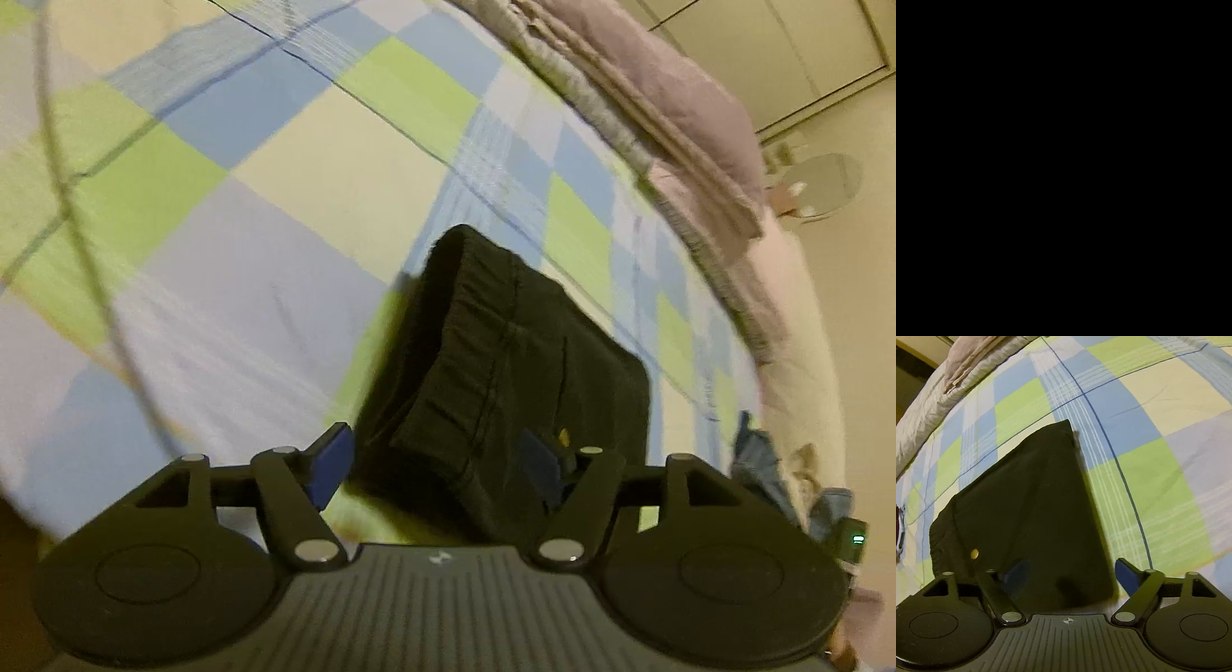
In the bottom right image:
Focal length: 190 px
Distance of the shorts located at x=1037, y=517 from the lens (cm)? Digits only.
23.6
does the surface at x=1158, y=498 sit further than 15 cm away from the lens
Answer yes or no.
Yes
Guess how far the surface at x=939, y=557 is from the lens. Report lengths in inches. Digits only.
11.0
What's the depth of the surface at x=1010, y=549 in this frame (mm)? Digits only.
237
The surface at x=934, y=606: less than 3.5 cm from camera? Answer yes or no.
No
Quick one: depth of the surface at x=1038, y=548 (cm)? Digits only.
22.5
